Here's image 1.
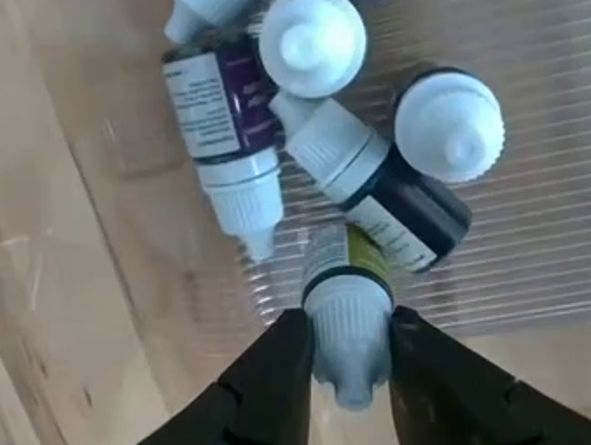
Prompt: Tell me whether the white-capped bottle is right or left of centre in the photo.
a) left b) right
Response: b

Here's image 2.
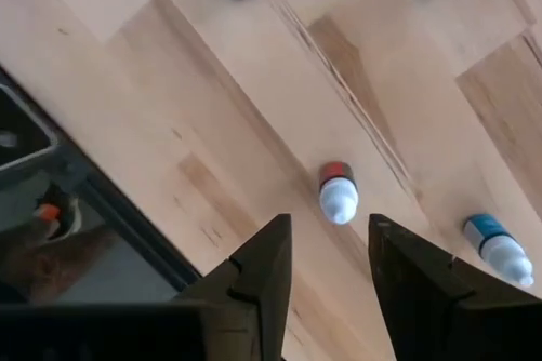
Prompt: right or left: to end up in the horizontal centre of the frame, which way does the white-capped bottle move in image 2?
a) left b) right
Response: a

